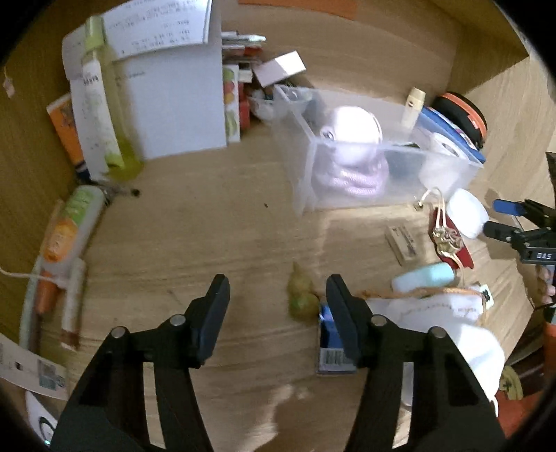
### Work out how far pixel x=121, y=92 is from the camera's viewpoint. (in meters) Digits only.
0.168

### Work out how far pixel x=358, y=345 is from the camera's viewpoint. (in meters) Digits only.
0.064

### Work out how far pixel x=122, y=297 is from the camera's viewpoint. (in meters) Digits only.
0.128

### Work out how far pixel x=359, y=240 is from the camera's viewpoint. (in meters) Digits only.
0.179

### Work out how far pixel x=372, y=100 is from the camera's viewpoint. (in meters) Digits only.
0.259

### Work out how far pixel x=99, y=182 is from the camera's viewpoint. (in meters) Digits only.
0.204

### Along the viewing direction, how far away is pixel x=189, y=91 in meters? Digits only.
0.199

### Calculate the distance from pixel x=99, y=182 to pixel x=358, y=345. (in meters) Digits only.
0.313

